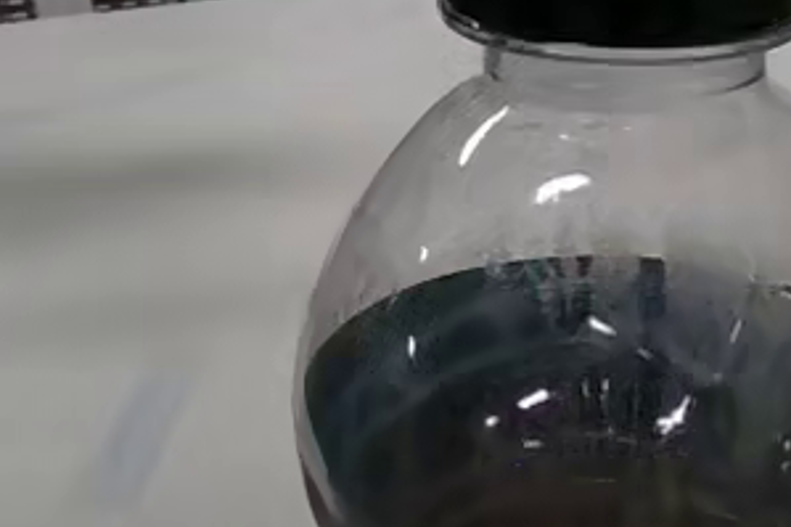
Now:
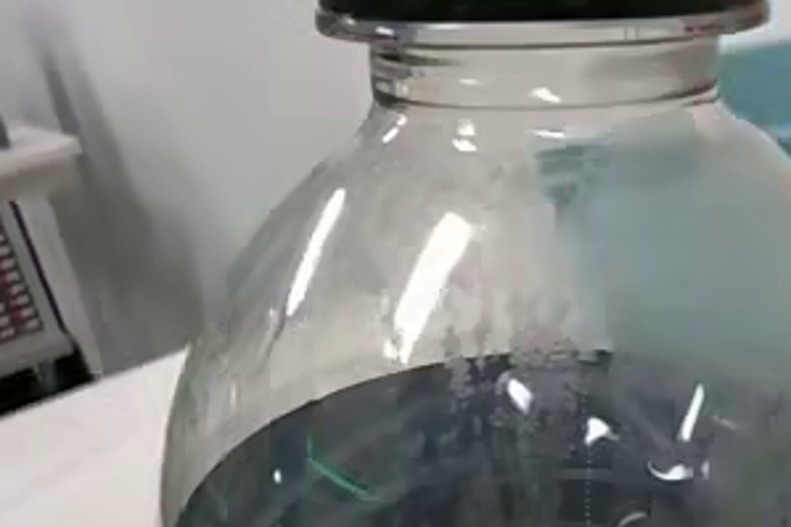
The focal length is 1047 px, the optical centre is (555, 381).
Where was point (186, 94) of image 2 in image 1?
out of view
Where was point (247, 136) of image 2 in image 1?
out of view
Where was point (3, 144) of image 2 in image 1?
out of view
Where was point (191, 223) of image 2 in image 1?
out of view
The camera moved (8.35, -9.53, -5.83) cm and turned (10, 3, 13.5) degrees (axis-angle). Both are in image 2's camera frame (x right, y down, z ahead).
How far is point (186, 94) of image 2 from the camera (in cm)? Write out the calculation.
In image 1: out of view, so can't triangulate
Estimated depth ≈ 138.0 cm
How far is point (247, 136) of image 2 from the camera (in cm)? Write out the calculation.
In image 1: out of view, so can't triangulate
Estimated depth ≈ 125.7 cm
